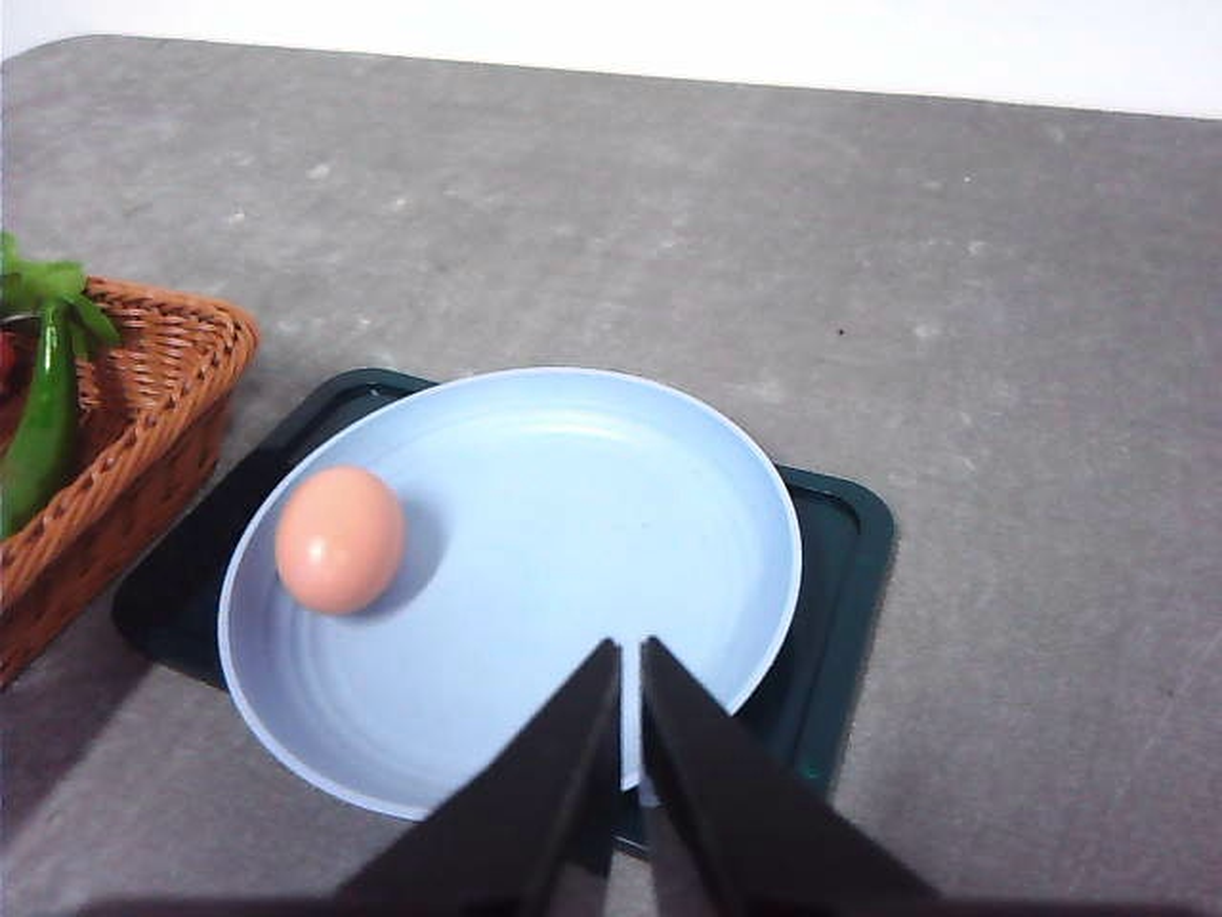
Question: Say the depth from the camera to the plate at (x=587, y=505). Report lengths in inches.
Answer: The plate at (x=587, y=505) sits about 13.6 in away.

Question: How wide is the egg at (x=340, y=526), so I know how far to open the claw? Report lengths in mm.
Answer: roughly 43 mm

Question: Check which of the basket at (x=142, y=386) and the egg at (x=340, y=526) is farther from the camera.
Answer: The basket is further.

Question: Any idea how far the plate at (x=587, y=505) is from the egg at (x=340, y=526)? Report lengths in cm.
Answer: About 9.7 cm apart.

